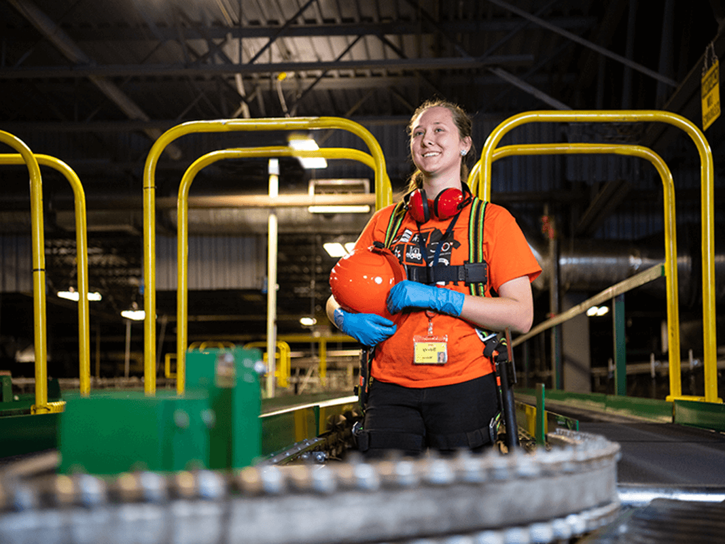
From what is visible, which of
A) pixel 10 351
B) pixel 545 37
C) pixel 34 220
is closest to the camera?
pixel 34 220

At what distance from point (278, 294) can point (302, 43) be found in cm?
1071

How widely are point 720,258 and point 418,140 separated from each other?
33.0 feet

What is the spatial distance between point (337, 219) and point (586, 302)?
6.71 metres

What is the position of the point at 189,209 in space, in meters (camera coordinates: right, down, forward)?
(-3.26, -1.18, 11.48)

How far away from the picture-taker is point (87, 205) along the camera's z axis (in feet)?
37.1

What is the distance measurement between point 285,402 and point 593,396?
2.95 meters

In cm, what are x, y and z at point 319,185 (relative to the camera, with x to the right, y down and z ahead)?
(-77, -154, 1096)

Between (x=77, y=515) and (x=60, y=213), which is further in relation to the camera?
(x=60, y=213)

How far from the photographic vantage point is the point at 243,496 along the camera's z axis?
670 millimetres

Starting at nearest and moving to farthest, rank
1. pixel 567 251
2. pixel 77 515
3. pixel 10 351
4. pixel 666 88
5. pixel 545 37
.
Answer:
1. pixel 77 515
2. pixel 666 88
3. pixel 545 37
4. pixel 567 251
5. pixel 10 351

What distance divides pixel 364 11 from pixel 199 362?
27.2 ft

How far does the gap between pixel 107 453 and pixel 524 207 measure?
43.2 ft

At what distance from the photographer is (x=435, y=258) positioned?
173cm

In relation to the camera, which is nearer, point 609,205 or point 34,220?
point 34,220

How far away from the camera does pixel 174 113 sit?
1135cm

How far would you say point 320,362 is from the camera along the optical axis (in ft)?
51.1

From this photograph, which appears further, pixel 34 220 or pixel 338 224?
pixel 338 224

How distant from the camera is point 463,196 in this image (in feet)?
5.84

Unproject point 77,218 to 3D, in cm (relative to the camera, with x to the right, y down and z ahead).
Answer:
(-181, -34, 386)

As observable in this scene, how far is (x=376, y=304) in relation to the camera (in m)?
1.66

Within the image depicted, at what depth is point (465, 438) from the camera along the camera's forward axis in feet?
5.24

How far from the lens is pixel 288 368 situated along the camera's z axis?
12.7 m
